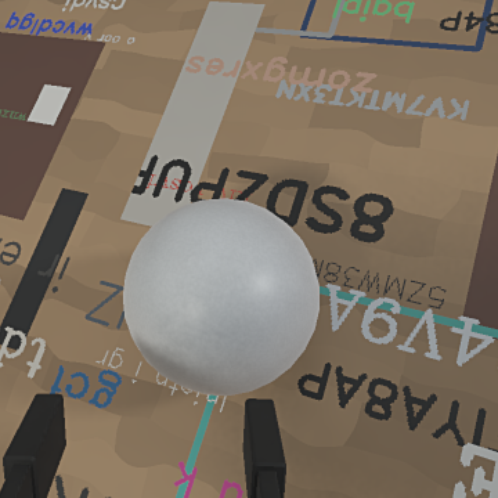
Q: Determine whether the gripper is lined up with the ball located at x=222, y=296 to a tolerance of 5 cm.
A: yes
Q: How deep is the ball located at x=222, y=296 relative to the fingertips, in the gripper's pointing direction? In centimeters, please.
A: 1.9 cm from the fingertips.
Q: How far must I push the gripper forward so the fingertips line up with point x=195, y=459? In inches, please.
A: 1.6 in more.
